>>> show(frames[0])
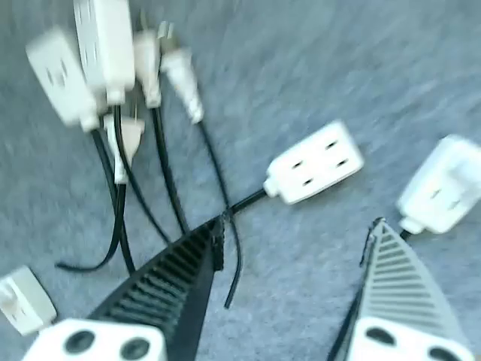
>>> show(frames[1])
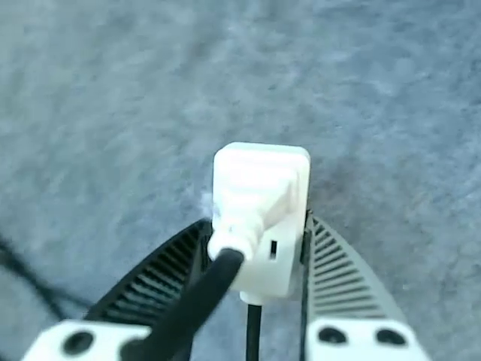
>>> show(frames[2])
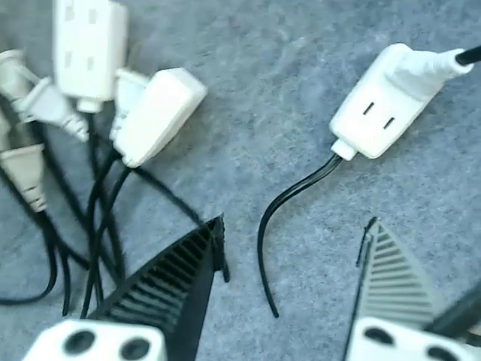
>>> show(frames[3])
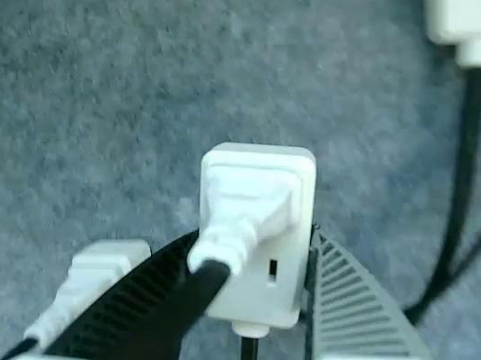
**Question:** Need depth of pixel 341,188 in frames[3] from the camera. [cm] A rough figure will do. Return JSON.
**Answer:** {"answer_cm": 17}

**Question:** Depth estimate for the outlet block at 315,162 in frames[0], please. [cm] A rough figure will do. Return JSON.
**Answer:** {"answer_cm": 21}

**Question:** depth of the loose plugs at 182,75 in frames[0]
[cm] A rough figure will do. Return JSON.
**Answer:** {"answer_cm": 22}

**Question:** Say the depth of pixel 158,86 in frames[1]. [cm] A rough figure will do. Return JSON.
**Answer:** {"answer_cm": 16}

